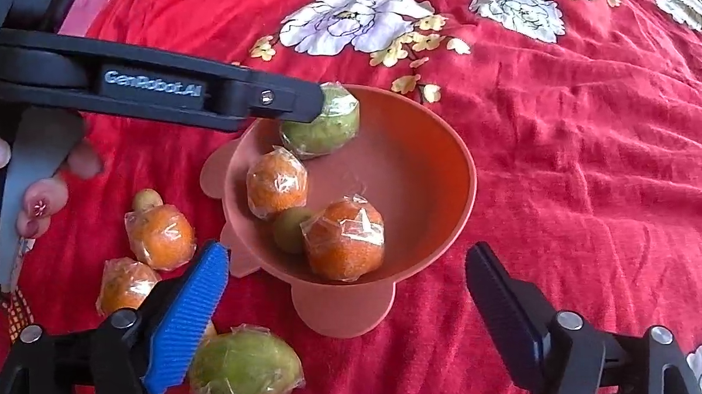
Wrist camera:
Moving your eyes downward from the top of the picture, which do you hit first: the orange near 345,244 or the green fruit near 240,370?
Answer:
The orange.
Were the photo reflected across its vertical midline, where would the green fruit near 240,370 end up, left or right?
Answer:
Right.
Is the strip of image to the left of the green fruit near 240,370 narrower than the strip to its right?
Answer:
Yes.
